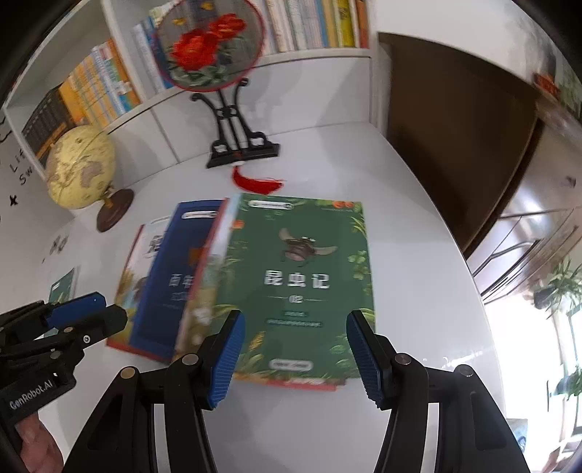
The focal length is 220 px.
the spot at (135,172) camera depth:
18 inches
white worktop position in the image:
(418,255)
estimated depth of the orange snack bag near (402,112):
Orange snack bag not visible
